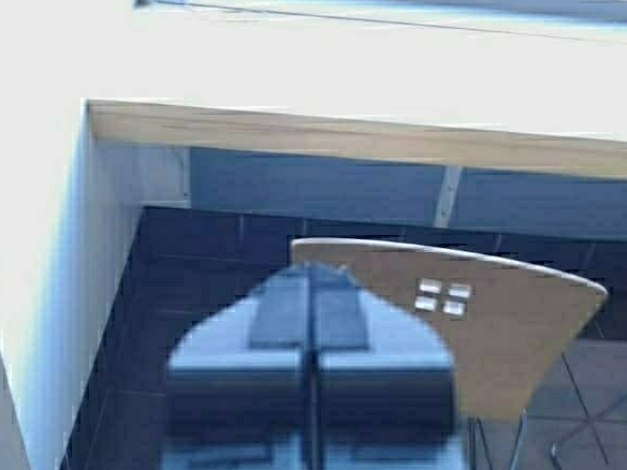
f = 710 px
The real-world distance between the spot at pixel column 486, row 231 and the spot at pixel column 501, row 146 is approximately 0.71 meters.
Of the spot at pixel column 572, row 153 and the spot at pixel column 460, row 8, the shallower in depth is the spot at pixel column 572, row 153.
In camera coordinates, the spot at pixel column 621, row 163 has a depth of 1.19 meters.
The direct distance between the spot at pixel column 174, row 170 and the spot at pixel column 572, row 153 works out to 0.95 meters.
Of the spot at pixel column 501, row 146 and the spot at pixel column 486, row 231, the camera is closer to the spot at pixel column 501, row 146.
The distance of the spot at pixel column 621, row 163 from the spot at pixel column 460, row 8 is about 0.59 meters.
